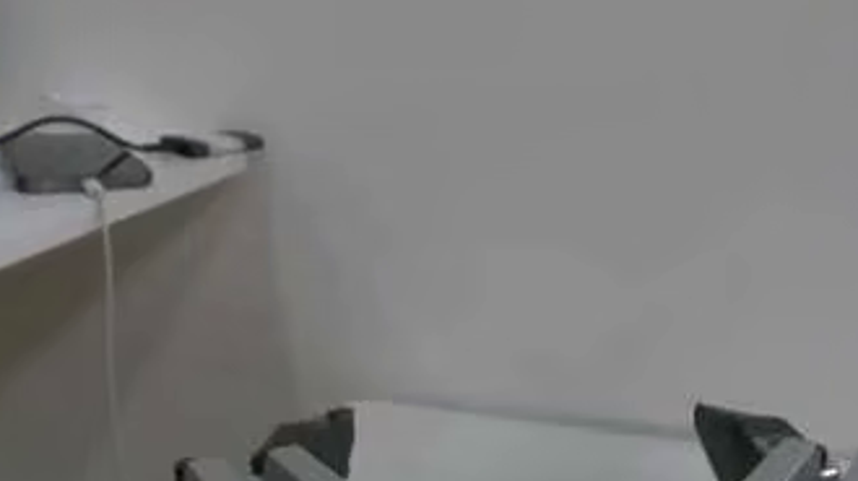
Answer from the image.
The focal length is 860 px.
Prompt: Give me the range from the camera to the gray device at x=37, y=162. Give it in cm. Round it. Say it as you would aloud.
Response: Fifty-six centimetres.

